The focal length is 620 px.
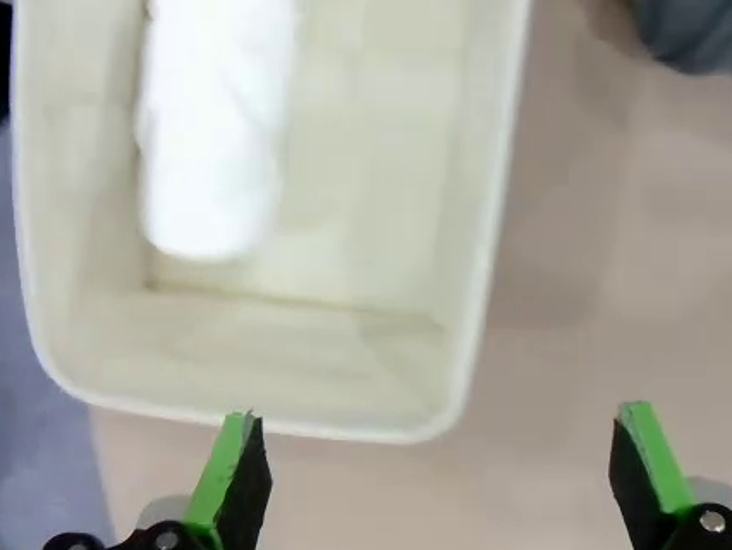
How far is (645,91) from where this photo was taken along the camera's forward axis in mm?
351

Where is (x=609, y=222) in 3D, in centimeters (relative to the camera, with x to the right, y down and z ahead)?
(15.8, -3.4, 38.4)

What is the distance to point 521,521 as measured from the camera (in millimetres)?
476

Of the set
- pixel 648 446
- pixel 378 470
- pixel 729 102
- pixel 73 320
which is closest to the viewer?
pixel 648 446

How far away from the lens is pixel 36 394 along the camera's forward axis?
146.1 cm

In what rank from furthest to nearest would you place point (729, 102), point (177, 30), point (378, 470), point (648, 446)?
point (378, 470), point (729, 102), point (177, 30), point (648, 446)

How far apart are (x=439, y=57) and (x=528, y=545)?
0.40 m

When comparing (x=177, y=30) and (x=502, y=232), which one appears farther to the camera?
(x=502, y=232)

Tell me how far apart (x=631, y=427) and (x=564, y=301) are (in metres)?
0.29

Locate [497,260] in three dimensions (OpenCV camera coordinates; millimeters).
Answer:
(85, -9, 398)

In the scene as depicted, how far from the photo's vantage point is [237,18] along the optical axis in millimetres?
288

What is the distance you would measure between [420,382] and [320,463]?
0.589ft

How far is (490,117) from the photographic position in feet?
0.81

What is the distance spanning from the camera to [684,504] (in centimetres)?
9.8

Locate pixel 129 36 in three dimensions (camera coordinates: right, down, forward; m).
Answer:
(-0.137, -0.133, 0.319)

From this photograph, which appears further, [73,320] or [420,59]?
[420,59]

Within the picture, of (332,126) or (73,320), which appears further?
(332,126)

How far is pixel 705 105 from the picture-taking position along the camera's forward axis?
1.149 ft

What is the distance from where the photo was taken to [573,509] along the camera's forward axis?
1.538ft

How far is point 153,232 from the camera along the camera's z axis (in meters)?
0.32

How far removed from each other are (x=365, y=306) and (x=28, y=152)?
0.23 meters

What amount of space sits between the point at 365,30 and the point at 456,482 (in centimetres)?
33.4

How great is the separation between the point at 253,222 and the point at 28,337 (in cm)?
134.3
